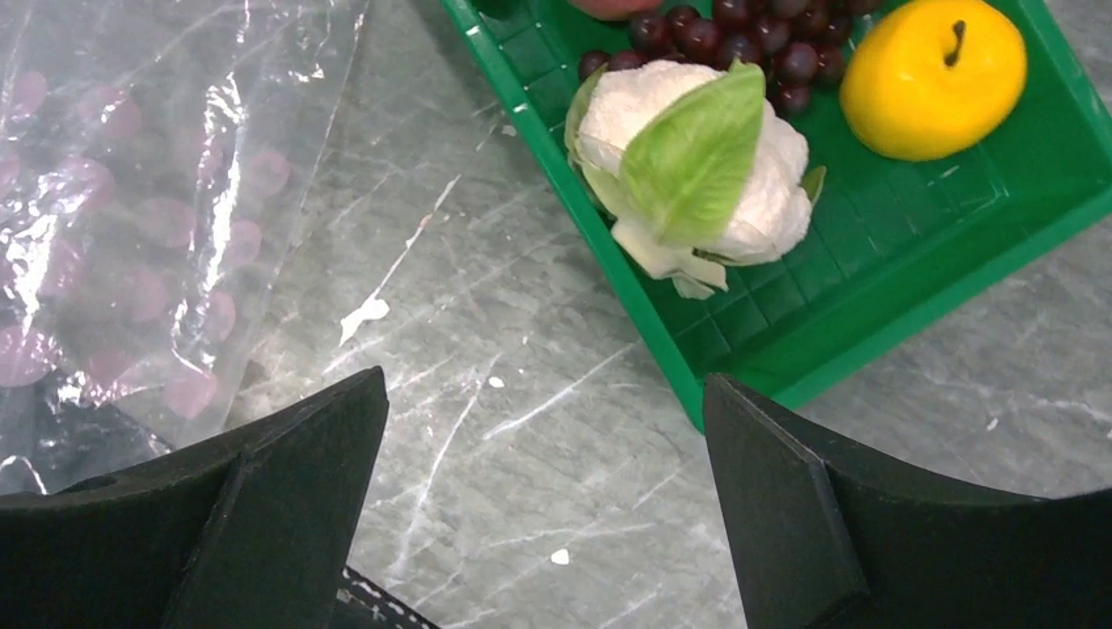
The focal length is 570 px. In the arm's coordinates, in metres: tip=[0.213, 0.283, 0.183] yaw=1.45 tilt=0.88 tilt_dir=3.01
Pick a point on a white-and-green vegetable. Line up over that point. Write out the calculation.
White-and-green vegetable: at (685, 151)
Going straight down, the gripper lands at: (557, 349)
Offset right in the image ≈ 0.046 m
Offset up in the image ≈ 0.074 m
Image right, in the arm's axes = (cos(yaw), sin(yaw)) = (cos(1.45), sin(1.45)) = (0.121, 0.993)
Image up, in the arm's axes = (-sin(yaw), cos(yaw)) = (-0.993, 0.121)
Move = offset right × image right + offset up × image up = 0.046 × (0.121, 0.993) + 0.074 × (-0.993, 0.121) = (-0.068, 0.055) m
Target = tip + move = (0.213, 0.283) + (-0.068, 0.055) = (0.145, 0.338) m
Length of the move = √((-0.068)² + 0.055²) = 0.087 m
Lined up already (within 0.02 m)? 0.087 ≥ 0.02, so no
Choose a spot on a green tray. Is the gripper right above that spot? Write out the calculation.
Green tray: at (925, 228)
Going straight down, the gripper lands at: (557, 349)
Offset right in the image ≈ 0.212 m
Offset up in the image ≈ 0.068 m
Image right, in the arm's axes = (cos(yaw), sin(yaw)) = (cos(1.45), sin(1.45)) = (0.121, 0.993)
Image up, in the arm's axes = (-sin(yaw), cos(yaw)) = (-0.993, 0.121)
Move = offset right × image right + offset up × image up = 0.212 × (0.121, 0.993) + 0.068 × (-0.993, 0.121) = (-0.042, 0.219) m
Target = tip + move = (0.213, 0.283) + (-0.042, 0.219) = (0.171, 0.502) m
Length of the move = √((-0.042)² + 0.219²) = 0.223 m
Lined up (within 0.02 m)? 0.223 ≥ 0.02, so no
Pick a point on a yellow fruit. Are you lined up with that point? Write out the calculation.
Yellow fruit: at (936, 72)
Going straight down, the gripper lands at: (557, 349)
Offset right in the image ≈ 0.179 m
Offset up in the image ≈ 0.130 m
Image right, in the arm's axes = (cos(yaw), sin(yaw)) = (cos(1.45), sin(1.45)) = (0.121, 0.993)
Image up, in the arm's axes = (-sin(yaw), cos(yaw)) = (-0.993, 0.121)
Move = offset right × image right + offset up × image up = 0.179 × (0.121, 0.993) + 0.130 × (-0.993, 0.121) = (-0.107, 0.193) m
Target = tip + move = (0.213, 0.283) + (-0.107, 0.193) = (0.106, 0.476) m
Length of the move = √((-0.107)² + 0.193²) = 0.221 m
Lined up (within 0.02 m)? 0.221 ≥ 0.02, so no
